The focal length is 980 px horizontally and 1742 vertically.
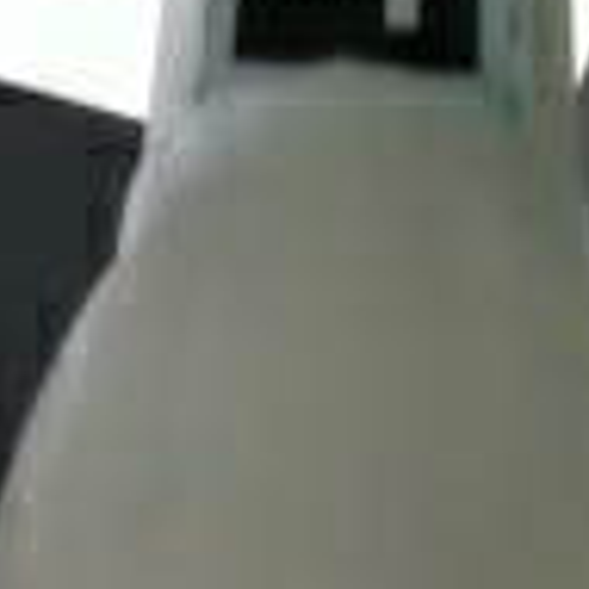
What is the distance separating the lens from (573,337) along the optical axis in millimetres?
68

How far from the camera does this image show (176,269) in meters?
0.067

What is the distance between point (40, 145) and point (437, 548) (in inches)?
7.71

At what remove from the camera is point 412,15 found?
80 mm

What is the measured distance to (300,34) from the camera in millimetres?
80

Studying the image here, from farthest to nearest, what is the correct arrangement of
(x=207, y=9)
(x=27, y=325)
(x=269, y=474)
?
(x=27, y=325) → (x=207, y=9) → (x=269, y=474)

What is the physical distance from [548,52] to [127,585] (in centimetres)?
4.4

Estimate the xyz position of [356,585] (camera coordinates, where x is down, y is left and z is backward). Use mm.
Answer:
(10, -4, -58)

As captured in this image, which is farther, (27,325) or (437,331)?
(27,325)

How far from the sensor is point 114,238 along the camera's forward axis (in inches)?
10.03

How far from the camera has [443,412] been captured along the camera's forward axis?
62 mm

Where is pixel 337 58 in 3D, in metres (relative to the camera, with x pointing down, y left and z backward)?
(-0.011, -0.004, -0.079)

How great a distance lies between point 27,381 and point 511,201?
227 millimetres

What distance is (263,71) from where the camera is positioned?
0.079 metres

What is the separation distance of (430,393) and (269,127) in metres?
0.019

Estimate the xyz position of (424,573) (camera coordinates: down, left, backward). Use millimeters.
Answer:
(9, -8, -58)

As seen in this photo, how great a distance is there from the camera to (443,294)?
6.6cm

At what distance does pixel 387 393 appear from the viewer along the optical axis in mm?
62

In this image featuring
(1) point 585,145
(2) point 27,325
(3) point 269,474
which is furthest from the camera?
(2) point 27,325

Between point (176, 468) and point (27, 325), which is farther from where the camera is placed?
point (27, 325)

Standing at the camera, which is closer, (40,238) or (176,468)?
(176,468)

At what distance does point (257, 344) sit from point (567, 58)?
35mm
